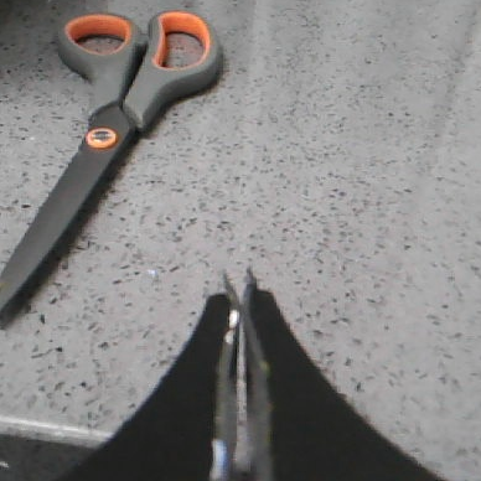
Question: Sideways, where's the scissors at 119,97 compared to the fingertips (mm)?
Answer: left by 48 mm

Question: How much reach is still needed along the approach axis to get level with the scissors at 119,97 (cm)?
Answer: 14.3 cm

